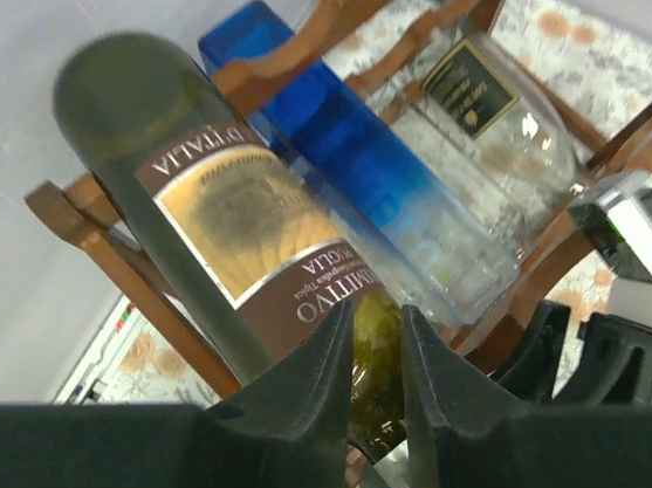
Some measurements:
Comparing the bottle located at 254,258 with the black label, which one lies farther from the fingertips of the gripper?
the black label
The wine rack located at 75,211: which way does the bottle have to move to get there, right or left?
left
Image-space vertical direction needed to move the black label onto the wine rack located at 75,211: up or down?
down
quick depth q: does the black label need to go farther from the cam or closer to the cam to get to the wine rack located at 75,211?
closer
